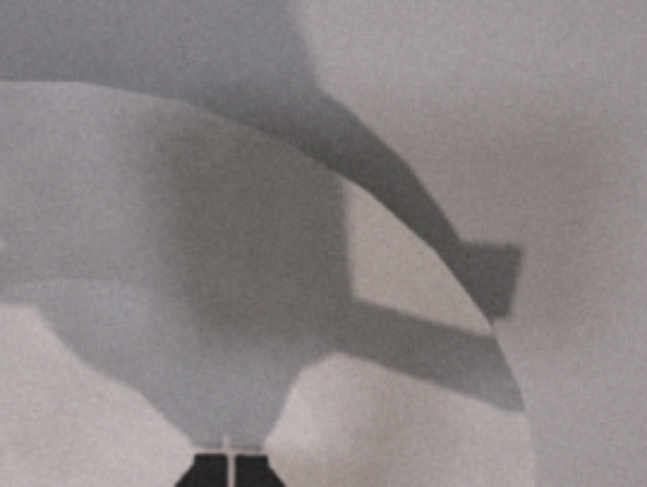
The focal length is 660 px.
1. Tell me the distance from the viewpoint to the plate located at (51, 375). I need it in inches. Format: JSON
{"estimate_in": 5.6}
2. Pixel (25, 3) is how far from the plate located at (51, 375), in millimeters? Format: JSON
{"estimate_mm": 79}
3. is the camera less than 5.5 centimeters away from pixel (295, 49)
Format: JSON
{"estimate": false}
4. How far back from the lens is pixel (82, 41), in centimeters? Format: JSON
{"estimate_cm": 12.3}
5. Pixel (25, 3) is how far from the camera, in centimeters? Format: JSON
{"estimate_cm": 12.0}
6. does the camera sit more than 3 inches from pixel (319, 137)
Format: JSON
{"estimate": true}
